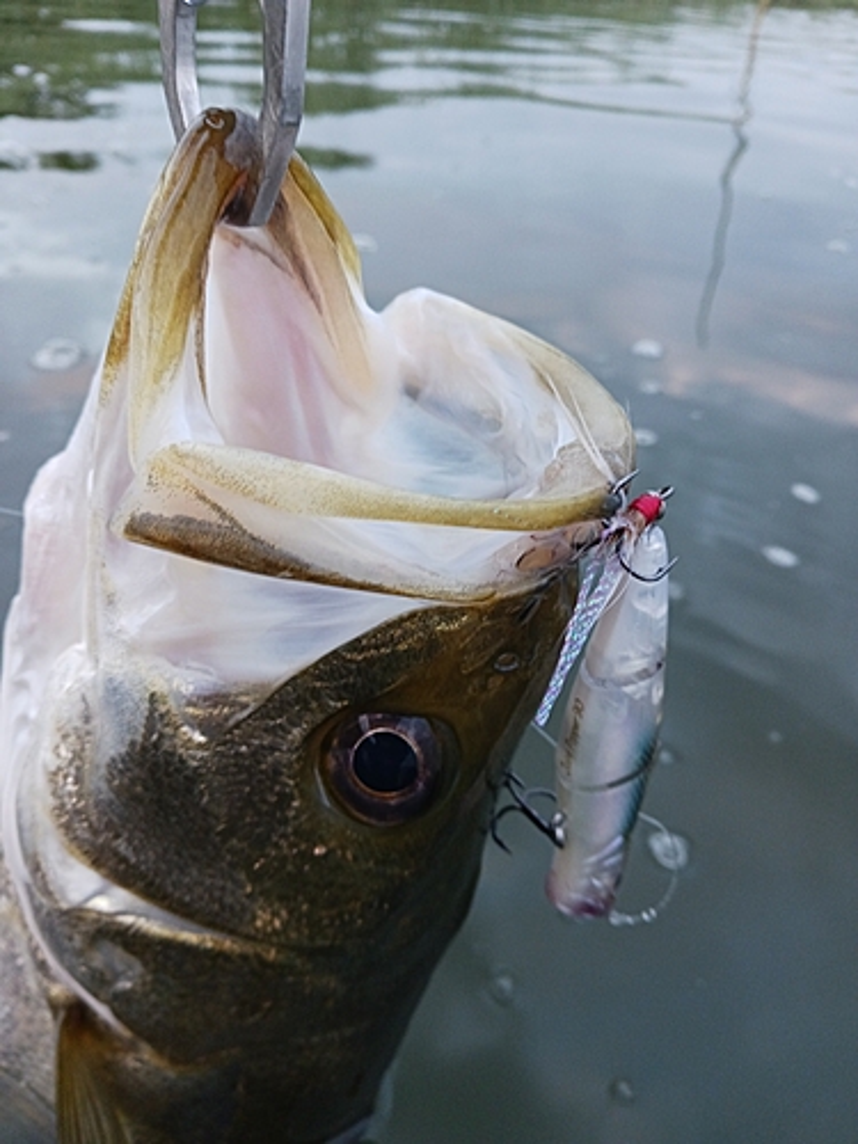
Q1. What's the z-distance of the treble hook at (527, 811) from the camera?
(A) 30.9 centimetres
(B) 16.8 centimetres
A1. (A)

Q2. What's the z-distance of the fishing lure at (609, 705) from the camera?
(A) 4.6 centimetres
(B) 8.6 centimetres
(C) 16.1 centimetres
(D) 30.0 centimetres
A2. (D)

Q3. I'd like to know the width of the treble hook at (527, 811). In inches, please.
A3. 0.6 inches.

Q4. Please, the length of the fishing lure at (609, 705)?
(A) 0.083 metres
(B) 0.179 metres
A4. (A)

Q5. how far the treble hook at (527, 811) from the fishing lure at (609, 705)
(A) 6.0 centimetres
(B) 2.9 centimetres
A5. (B)

